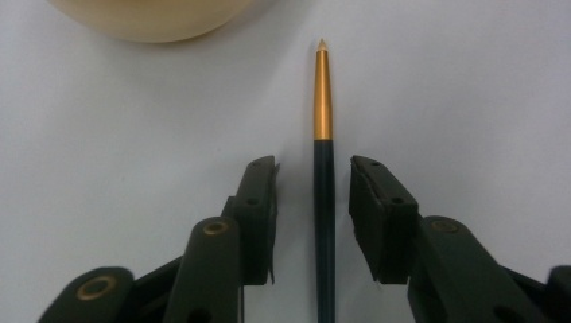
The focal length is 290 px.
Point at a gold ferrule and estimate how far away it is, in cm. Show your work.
Position in the image: (323, 121)
Edge pixels: (323, 42), (323, 139)
Size in pixels = 139 - 42 = 97 px
True size ~ 4.0 cm
Depth = focal length * true size / size in pixels = 290 * 4.0 / 97 = 12.0 cm
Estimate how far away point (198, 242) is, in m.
0.063
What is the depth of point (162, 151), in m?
0.117
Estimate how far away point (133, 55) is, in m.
0.118
